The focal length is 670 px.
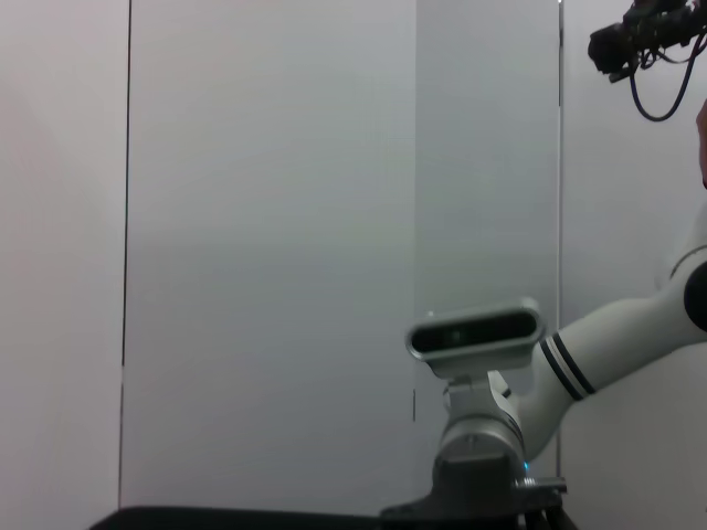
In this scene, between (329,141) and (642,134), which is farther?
(642,134)

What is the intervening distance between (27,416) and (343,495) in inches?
15.49

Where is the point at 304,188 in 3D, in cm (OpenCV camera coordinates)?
(-5.5, -10.6, 88.8)

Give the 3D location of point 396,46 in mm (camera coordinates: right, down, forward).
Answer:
(66, -293, 893)

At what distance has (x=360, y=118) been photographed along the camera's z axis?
88.9 centimetres

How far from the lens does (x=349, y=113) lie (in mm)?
890

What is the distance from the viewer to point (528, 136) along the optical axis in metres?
1.406

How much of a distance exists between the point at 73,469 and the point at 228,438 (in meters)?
0.188

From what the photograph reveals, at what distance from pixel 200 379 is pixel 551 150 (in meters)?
0.897

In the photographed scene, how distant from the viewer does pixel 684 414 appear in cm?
127.2

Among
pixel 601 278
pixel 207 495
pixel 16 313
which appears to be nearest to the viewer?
pixel 16 313

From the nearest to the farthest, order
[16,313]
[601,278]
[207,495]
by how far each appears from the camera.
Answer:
[16,313] → [207,495] → [601,278]

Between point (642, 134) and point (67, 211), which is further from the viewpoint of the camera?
point (642, 134)

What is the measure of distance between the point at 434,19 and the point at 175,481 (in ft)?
3.451

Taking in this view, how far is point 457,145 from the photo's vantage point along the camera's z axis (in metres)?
1.400

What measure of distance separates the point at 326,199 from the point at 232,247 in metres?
0.140

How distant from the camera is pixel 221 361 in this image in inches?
34.75

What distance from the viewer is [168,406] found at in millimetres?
880

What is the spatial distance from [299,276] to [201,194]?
0.170 m

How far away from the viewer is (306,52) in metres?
0.896

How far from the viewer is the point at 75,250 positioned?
79.0cm

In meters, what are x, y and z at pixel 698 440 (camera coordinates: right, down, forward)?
(0.658, 0.322, 1.269)

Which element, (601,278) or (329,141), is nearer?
(329,141)
